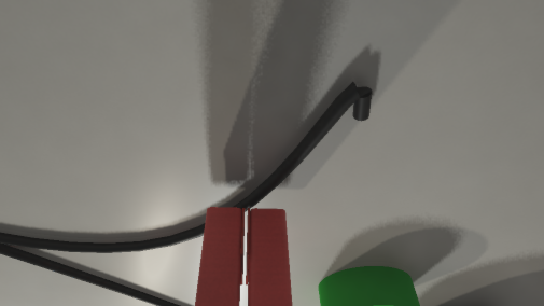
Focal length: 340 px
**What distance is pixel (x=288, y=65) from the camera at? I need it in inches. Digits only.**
3.4

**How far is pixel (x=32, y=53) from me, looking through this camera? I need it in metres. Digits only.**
0.080

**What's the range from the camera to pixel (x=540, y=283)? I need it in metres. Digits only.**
0.196

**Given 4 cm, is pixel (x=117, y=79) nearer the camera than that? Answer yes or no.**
no

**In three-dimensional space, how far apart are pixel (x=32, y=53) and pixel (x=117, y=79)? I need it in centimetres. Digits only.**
2.1

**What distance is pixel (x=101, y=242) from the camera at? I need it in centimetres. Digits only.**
15.2

